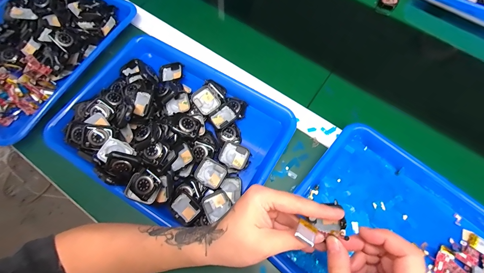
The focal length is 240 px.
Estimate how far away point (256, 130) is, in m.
0.357
